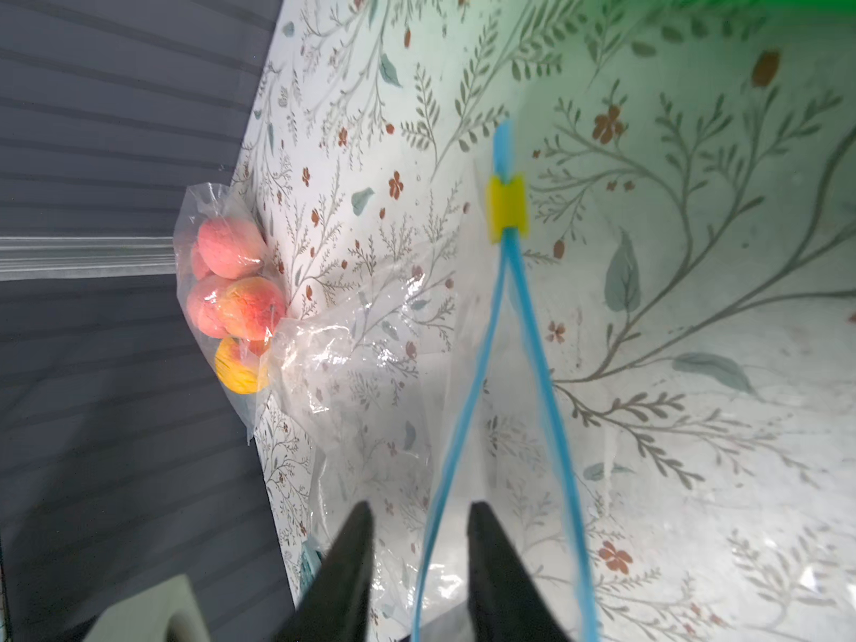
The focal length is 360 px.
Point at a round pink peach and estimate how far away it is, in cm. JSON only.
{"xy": [232, 246], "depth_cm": 39.9}
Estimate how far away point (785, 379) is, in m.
0.120
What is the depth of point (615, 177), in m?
0.150
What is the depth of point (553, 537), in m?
0.191
